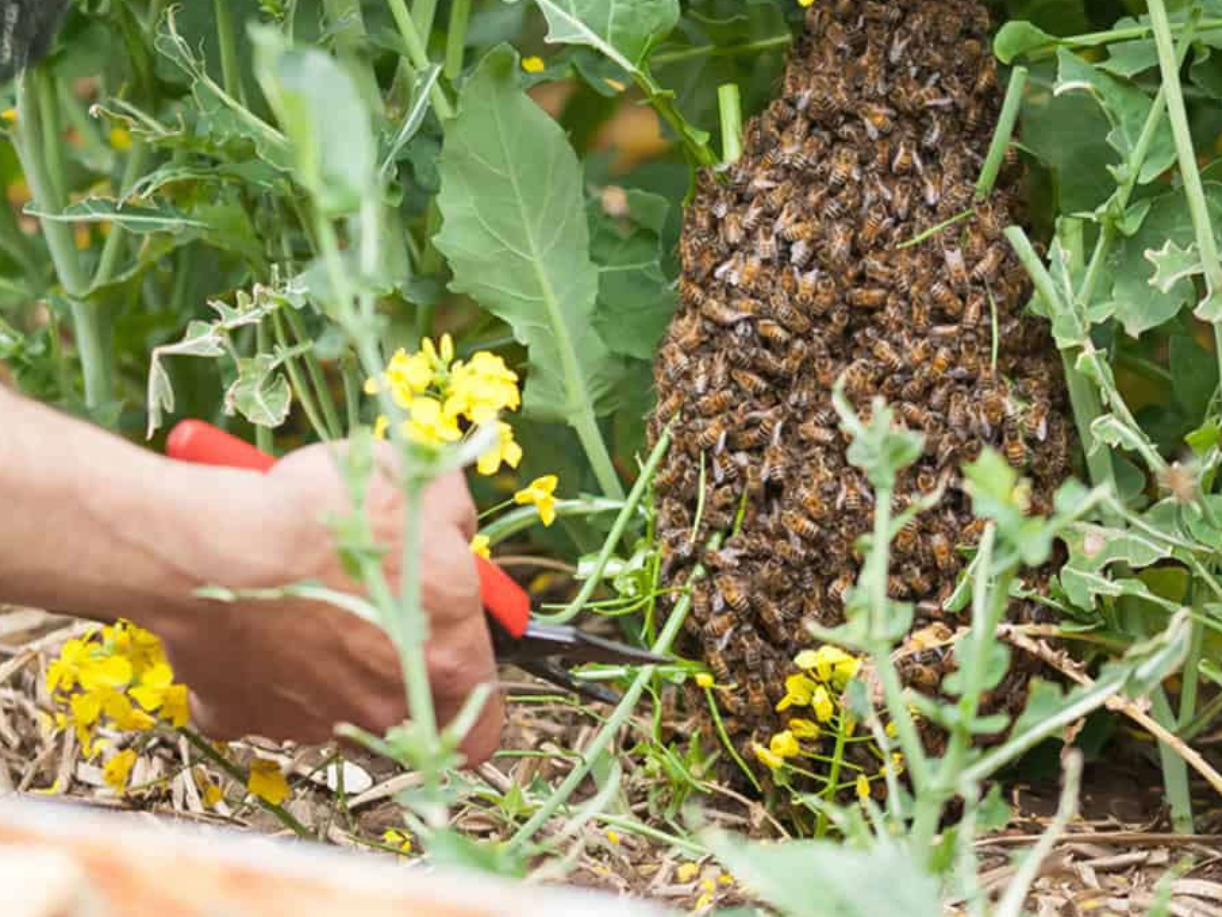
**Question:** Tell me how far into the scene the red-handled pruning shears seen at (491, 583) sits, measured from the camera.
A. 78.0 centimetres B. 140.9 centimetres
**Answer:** B.

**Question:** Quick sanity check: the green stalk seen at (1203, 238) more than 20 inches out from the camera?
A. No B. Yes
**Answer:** B.

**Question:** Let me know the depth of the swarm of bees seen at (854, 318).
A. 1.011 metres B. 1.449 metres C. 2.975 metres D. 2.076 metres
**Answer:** B.

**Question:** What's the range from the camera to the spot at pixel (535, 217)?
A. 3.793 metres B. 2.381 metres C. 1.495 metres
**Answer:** C.

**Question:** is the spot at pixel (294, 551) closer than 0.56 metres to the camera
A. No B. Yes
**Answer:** A.

